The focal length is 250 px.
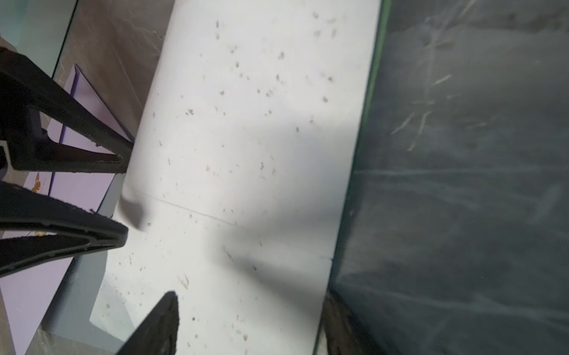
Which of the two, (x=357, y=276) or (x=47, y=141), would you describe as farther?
(x=47, y=141)

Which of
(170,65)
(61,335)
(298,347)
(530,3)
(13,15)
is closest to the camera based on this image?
(530,3)

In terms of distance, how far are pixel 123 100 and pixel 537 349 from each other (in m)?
0.22

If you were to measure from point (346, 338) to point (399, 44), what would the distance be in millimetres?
90

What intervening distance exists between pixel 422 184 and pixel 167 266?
0.12m

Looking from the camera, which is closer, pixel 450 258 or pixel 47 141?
pixel 450 258

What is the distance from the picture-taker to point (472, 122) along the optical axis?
0.09m

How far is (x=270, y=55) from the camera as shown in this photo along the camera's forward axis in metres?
0.10

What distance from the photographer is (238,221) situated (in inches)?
4.51

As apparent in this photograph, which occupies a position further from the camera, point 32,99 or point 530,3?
point 32,99

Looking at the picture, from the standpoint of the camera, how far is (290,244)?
107mm

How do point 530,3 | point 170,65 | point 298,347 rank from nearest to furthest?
1. point 530,3
2. point 298,347
3. point 170,65

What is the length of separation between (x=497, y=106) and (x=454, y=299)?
0.183 ft

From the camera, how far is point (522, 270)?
0.08 meters

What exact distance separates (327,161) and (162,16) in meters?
0.13

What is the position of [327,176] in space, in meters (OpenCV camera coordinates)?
(0.016, -0.001, 0.101)

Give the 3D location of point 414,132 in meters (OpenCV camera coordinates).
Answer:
(0.043, -0.014, 0.091)

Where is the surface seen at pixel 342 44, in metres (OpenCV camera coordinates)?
(0.021, -0.046, 0.095)

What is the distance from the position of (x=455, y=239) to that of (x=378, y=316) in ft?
0.12

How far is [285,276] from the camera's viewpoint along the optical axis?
10.9 cm

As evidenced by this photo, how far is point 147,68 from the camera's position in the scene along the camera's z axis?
0.487ft

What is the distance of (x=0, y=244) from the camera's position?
102 millimetres

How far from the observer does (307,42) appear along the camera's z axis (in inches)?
3.84
